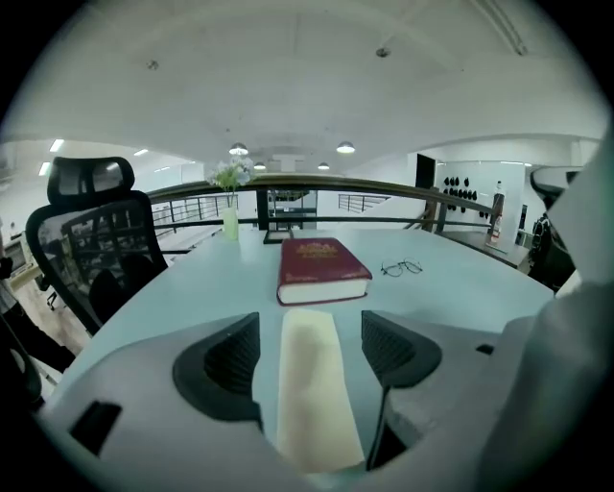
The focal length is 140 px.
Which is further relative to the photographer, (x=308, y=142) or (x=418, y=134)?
(x=308, y=142)

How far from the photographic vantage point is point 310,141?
160.94 inches

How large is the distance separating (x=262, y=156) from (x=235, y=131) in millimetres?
1726

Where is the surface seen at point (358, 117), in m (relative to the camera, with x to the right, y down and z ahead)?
(1.256, -3.154, 2.814)

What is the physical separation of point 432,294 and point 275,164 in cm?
622.5

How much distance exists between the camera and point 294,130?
3446 mm

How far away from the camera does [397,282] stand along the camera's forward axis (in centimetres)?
28.4

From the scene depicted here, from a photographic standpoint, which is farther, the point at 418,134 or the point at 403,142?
the point at 403,142

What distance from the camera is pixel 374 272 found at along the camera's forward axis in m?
0.325

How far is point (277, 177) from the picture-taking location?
2.224 feet

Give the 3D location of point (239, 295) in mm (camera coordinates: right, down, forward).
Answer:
(-123, 92, 238)

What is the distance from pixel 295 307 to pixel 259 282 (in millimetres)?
101

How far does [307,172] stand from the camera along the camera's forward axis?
6.007 m

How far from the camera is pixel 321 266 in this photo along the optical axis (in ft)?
0.850

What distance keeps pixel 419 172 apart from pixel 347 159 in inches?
112.24

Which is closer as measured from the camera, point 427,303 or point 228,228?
point 427,303

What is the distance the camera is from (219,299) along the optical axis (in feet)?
0.727
